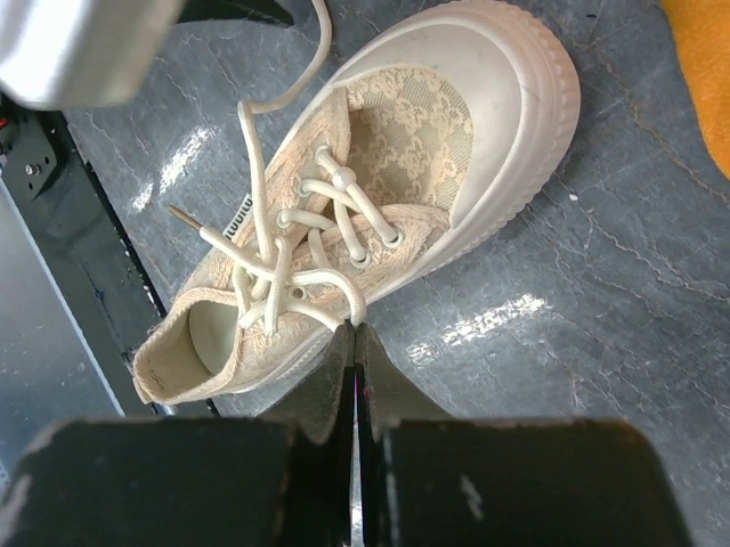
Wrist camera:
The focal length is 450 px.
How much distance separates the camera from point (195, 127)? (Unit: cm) 29.0 cm
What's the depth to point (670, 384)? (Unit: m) 0.189 m
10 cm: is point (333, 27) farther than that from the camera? yes
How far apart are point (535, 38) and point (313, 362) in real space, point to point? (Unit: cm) 21.2 cm
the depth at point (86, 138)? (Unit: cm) 35.0 cm
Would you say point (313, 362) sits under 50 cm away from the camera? yes
